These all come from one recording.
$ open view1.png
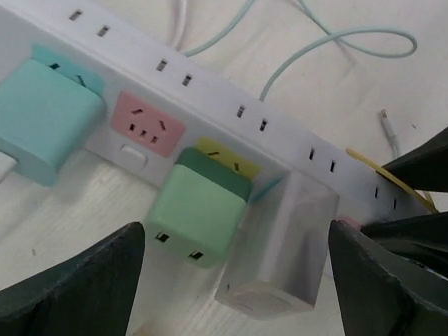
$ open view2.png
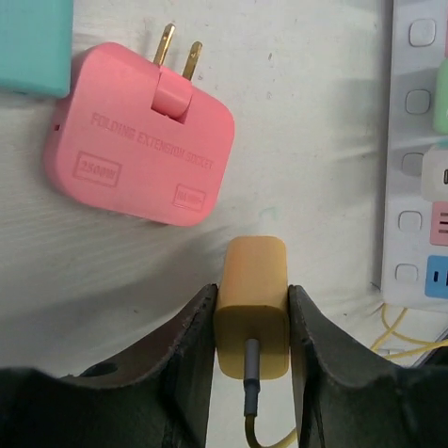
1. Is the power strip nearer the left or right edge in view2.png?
right
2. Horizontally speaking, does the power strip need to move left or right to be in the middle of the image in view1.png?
right
